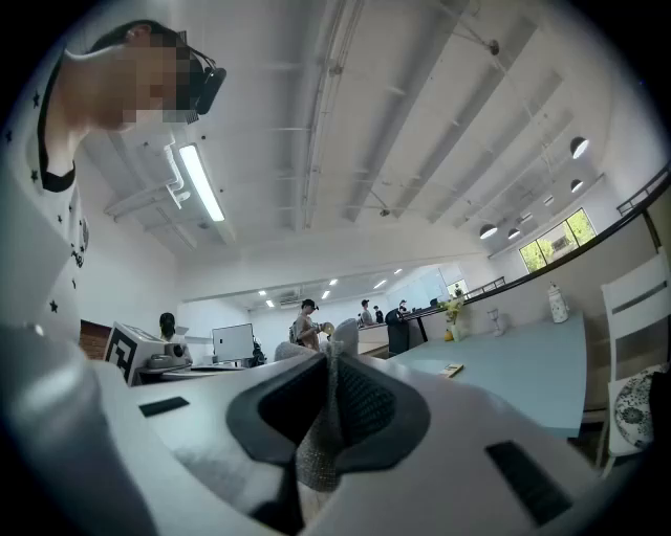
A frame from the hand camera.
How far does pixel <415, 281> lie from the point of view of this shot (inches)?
213.4 inches.
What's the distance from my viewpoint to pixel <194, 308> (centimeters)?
311.6 centimeters.
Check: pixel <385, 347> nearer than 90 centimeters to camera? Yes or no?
No.
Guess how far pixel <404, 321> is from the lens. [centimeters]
147.3 centimeters.
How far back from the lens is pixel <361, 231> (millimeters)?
3837 millimeters.
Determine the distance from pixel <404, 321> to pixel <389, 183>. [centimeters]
240.0 centimeters.
